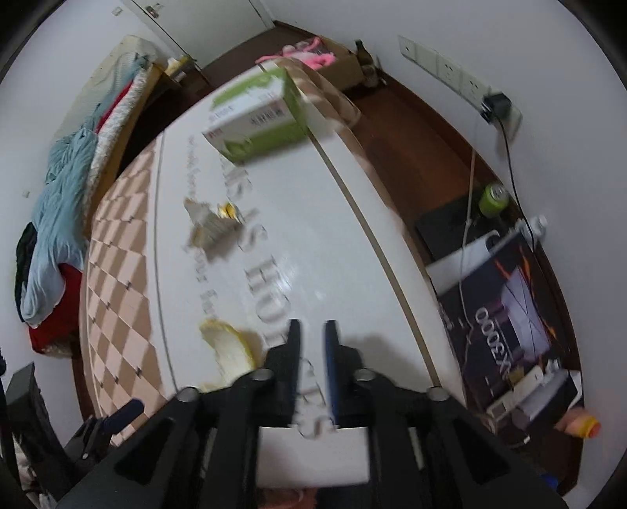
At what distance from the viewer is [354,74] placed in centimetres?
71.3

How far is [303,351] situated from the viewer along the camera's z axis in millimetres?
173

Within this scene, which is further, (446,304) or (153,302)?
(446,304)

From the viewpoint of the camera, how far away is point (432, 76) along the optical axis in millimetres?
480

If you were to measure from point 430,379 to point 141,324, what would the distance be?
32.0 centimetres

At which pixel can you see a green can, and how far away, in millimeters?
(495, 200), 457 millimeters

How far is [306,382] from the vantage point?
0.547 ft

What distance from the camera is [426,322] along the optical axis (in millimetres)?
149

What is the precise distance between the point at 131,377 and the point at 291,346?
0.302m

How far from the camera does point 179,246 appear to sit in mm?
252

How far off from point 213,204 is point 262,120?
108 mm

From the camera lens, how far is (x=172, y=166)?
31.6cm

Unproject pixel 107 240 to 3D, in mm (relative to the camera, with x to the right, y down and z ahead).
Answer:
(-407, -53, 353)

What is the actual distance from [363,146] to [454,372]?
0.799 meters

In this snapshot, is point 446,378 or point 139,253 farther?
point 139,253

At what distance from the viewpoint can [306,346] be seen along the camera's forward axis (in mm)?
174

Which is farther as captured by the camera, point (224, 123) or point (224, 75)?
point (224, 75)

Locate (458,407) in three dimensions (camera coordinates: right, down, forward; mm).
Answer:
(47, 45, 58)
